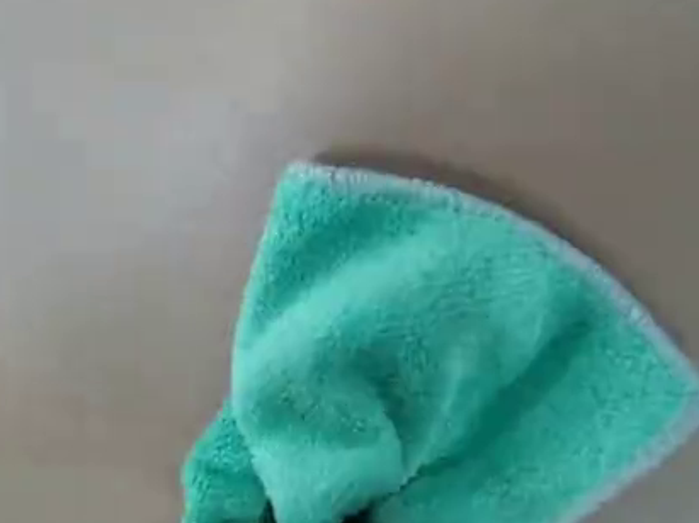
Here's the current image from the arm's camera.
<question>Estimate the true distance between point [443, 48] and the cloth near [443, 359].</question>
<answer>Looks like 0.066 meters.</answer>
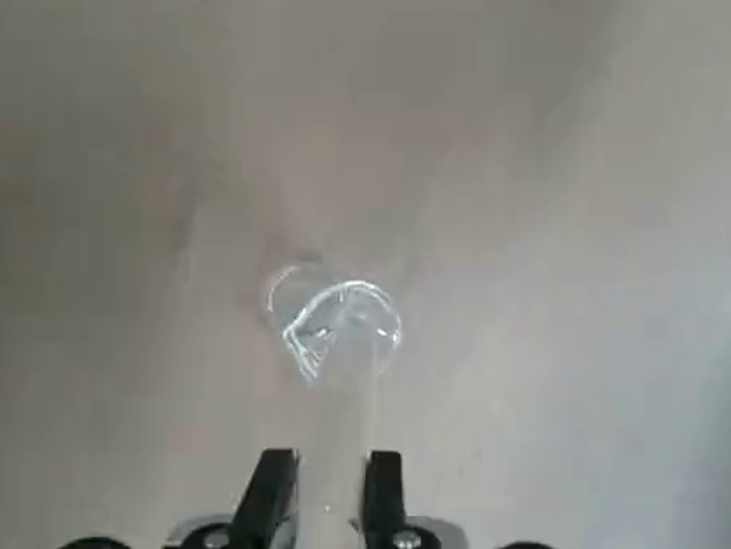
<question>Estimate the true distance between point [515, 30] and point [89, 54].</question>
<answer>Looks like 0.208 meters.</answer>
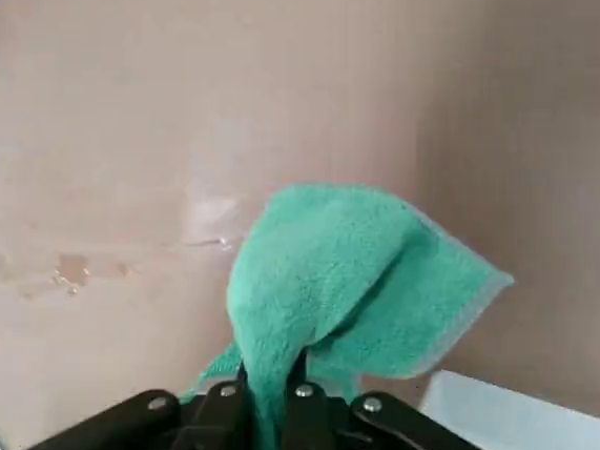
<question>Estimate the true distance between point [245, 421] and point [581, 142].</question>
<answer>Looks like 0.308 meters.</answer>
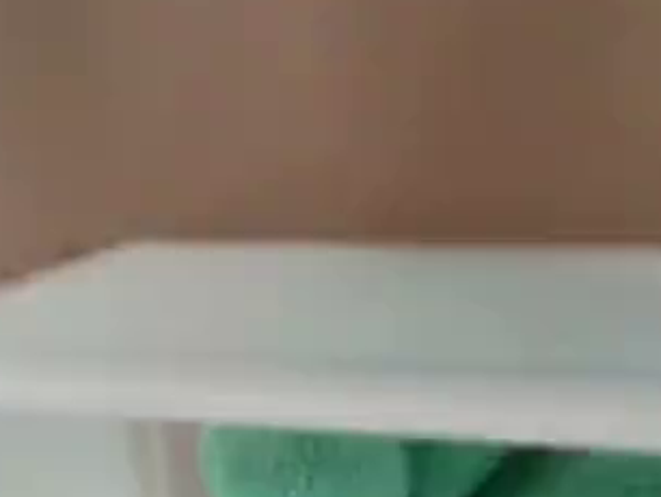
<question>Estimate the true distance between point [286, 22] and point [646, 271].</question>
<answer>Looks like 0.097 meters.</answer>
